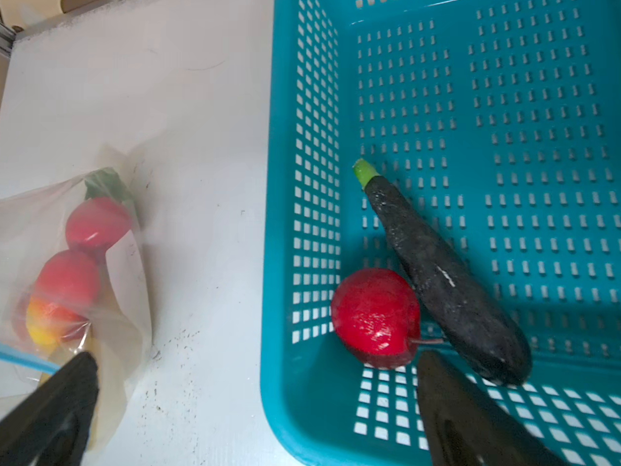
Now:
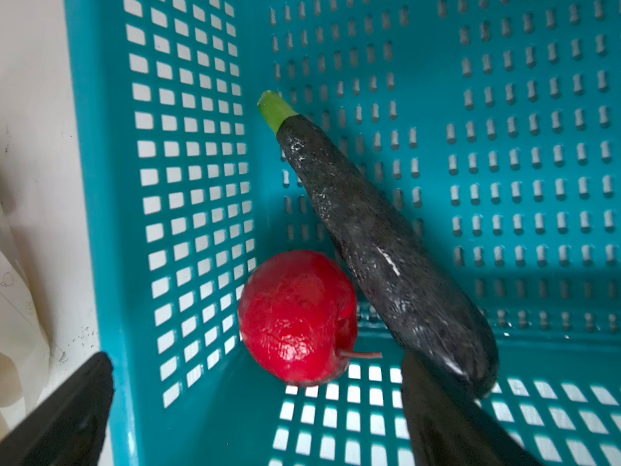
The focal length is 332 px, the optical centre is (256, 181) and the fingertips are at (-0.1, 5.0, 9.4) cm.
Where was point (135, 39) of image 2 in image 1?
[299, 116]
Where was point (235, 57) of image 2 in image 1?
[337, 137]
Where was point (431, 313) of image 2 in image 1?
[479, 313]
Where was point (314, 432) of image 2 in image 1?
[390, 402]
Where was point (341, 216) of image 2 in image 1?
[410, 245]
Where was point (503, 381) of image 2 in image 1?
[537, 384]
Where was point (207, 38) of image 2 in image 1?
[325, 123]
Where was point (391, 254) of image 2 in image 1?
[448, 272]
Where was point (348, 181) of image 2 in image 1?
[416, 221]
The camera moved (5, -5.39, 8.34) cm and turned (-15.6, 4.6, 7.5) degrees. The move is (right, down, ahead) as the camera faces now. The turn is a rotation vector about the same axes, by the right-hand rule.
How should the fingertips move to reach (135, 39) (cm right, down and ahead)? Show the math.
In image 1: (299, 116)
Lens distortion: small
Corrected for the turn = (299, 116) rotated by (15.6, -4.6, -7.5) degrees = (259, 11)
Disparity in x = 259 − 135 = 124 px
Pixels from centre = 259 − 256 = 3 px
Depth = (focal length × move right − pixels from centre × move ahead) ÷ disparity = (332 × 5 − 3 × 8.34) ÷ 124 = (1660 − 25.02) ÷ 124 = 1634.98 ÷ 124 = 13.2 cm
Right of the camera ≈ -4.9 cm
Down from the camera ≈ -5.3 cm
Offset = (right, down, depth) − fingertips = (-4.9, -5.3, 13.2) − (-0.1, 5.0, 9.4) = (-4.8, -10.3, 3.8) cm
Between the fingers? no
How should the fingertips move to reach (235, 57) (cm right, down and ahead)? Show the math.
In image 1: (337, 137)
Lens distortion: small
Corrected for the turn = (337, 137) rotated by (15.6, -4.6, -7.5) degrees = (302, 31)
Disparity in x = 302 − 235 = 67 px
Pixels from centre = 302 − 256 = 46 px
Depth = (focal length × move right − pixels from centre × move ahead) ÷ disparity = (332 × 5 − 46 × 8.34) ÷ 67 = (1660 − 383.64) ÷ 67 = 1276.36 ÷ 67 = 19.1 cm
Right of the camera ≈ -1.2 cm
Down from the camera ≈ -6.7 cm
Offset = (right, down, depth) − fingertips = (-1.2, -6.7, 19.1) − (-0.1, 5.0, 9.4) = (-1.1, -11.7, 9.7) cm
Between the fingers? no
